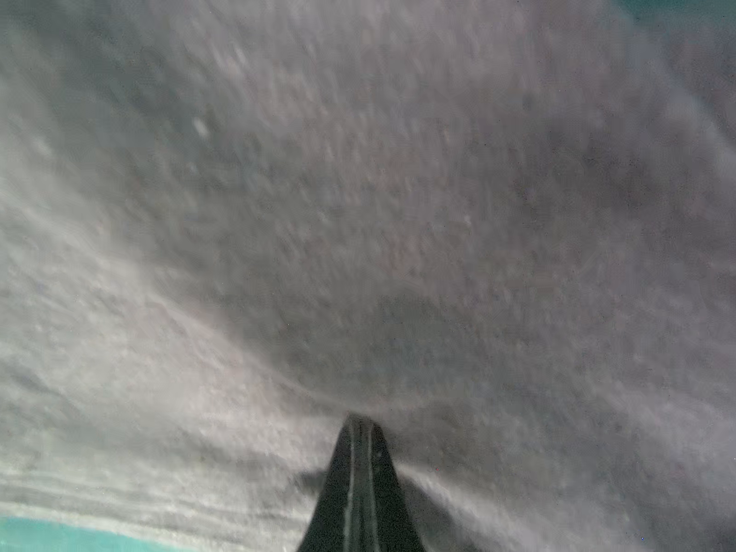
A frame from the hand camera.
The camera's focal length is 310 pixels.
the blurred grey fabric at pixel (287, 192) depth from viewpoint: 69 millimeters
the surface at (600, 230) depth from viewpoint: 75 millimeters
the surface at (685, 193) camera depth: 72 millimeters
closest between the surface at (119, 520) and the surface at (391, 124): the surface at (391, 124)
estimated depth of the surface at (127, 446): 94 millimeters
